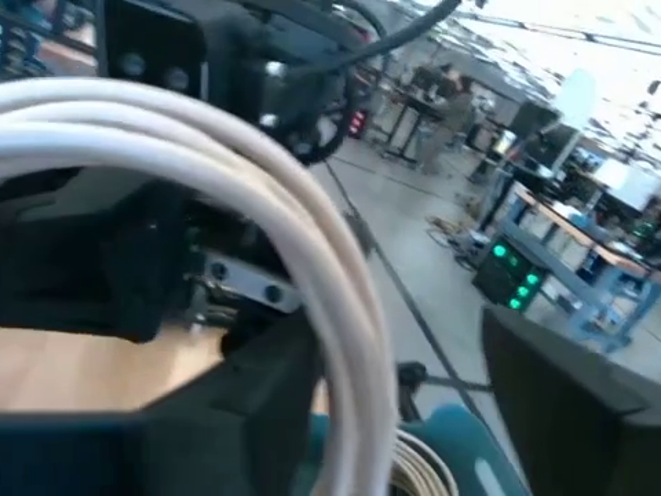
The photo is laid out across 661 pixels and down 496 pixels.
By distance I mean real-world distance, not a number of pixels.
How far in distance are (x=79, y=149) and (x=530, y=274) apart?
3.55 metres

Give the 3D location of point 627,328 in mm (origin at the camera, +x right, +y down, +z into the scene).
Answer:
(2213, 600, 3160)

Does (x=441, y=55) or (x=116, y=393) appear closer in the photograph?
(x=116, y=393)

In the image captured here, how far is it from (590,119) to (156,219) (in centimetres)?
497.3

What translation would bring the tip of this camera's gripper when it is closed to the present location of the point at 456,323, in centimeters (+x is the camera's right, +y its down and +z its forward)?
(83.5, 48.7, 285.8)

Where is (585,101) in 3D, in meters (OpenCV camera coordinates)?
(2.533, -1.454, 4.222)

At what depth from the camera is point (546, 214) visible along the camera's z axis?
336.4 cm

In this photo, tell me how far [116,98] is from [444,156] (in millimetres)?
5374

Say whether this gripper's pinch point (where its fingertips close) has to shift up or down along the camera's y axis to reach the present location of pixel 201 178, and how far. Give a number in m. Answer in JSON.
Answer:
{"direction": "up", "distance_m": 0.031}

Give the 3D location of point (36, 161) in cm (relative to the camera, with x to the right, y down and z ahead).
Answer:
(-5.8, -1.7, 9.3)

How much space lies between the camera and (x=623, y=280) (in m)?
3.06

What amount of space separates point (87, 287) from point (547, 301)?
151.06 inches

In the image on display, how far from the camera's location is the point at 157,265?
0.14 m

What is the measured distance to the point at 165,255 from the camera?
5.64 inches

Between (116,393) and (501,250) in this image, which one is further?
(501,250)

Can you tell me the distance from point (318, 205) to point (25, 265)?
0.08 metres

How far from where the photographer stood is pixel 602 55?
166.98 inches

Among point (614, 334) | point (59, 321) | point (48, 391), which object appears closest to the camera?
point (59, 321)

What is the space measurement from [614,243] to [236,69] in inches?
140.29

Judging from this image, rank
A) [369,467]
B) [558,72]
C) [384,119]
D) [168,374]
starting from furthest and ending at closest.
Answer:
[384,119] → [558,72] → [168,374] → [369,467]

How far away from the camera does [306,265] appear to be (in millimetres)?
90

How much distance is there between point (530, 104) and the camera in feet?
13.82

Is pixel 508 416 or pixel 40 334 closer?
pixel 508 416

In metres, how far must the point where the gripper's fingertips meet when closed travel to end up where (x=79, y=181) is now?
0.10

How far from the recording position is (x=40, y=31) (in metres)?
1.67

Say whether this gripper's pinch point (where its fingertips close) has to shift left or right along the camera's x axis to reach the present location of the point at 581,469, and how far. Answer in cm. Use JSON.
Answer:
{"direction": "right", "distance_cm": 1.9}

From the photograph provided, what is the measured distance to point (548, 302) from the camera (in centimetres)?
348.0
